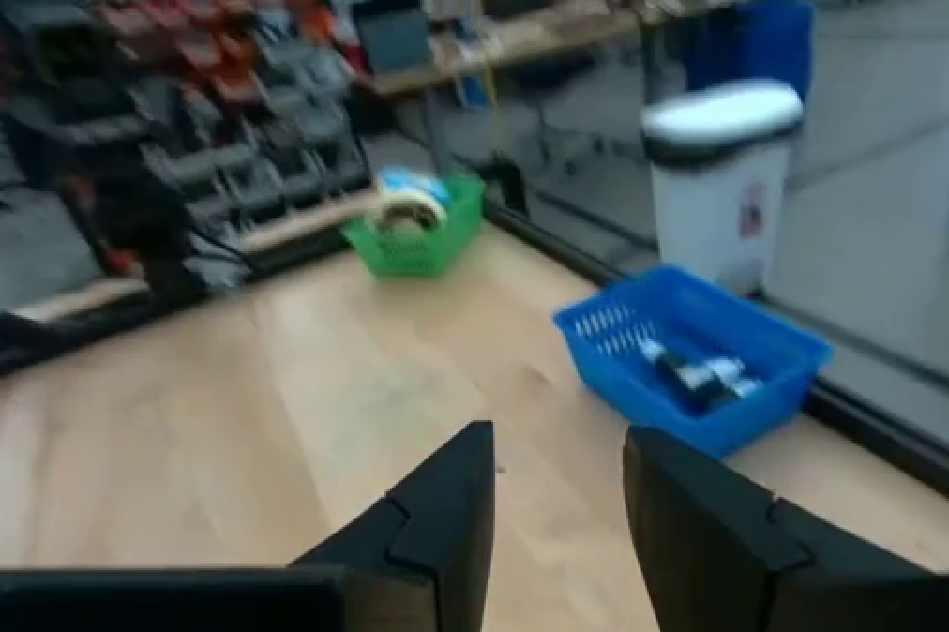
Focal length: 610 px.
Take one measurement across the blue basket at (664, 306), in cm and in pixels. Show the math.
True size ≈ 16.1 cm
Opposite edges: (577, 305), (793, 414)
Size in pixels = √((793 - 577)² + (414 - 305)²) = 242 px
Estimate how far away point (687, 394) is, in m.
0.418
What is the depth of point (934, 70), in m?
3.462
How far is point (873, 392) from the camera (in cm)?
153.0
